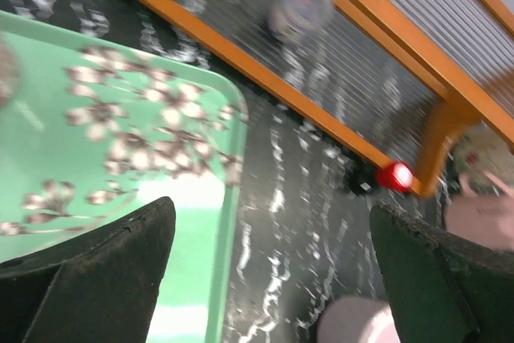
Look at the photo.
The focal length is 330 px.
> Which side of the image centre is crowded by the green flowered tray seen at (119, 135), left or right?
Left.
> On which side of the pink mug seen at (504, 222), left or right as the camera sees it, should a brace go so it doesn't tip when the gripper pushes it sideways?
Right.
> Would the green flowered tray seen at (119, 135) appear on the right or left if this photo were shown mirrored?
Right.
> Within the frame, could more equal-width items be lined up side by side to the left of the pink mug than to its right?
Yes.
